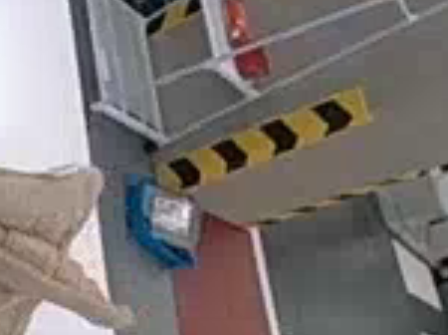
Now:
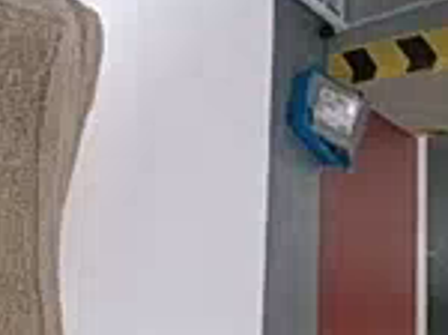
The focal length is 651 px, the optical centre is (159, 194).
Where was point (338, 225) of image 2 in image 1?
[195, 322]
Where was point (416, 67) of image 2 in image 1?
[233, 167]
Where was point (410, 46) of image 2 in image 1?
[224, 149]
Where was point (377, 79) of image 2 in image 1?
[203, 182]
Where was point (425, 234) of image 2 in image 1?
[275, 317]
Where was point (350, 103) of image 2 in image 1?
[183, 207]
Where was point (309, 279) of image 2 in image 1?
out of view
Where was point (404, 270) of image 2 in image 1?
out of view
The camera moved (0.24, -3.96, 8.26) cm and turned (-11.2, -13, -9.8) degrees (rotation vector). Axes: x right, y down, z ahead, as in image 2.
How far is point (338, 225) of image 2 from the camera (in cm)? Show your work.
Same point in image 1: (195, 322)
Lens distortion: small
Corrected for the turn = (195, 322) rotated by (11.2, 13, 9.8) degrees = (333, 213)
Shift in y = 213 − 225 = -12 px
Pixels from centre = 213 − 194 = 19 px
Depth = (focal length × move down − pixels from centre × move ahead) / shift = (651 × (-3.96) − 19 × 8.26) / (-12) = (-2577.96 − 156.94) / (-12) = -2734.9 / (-12) = 227.9 cm
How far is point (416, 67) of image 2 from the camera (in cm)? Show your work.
Same point in image 1: (233, 167)
Lens distortion: small
Corrected for the turn = (233, 167) rotated by (11.2, 13, 9.8) degrees = (409, 59)
Shift in y = 59 − 67 = -8 px, too small to triangulate
Depth ≈ 201.1 cm
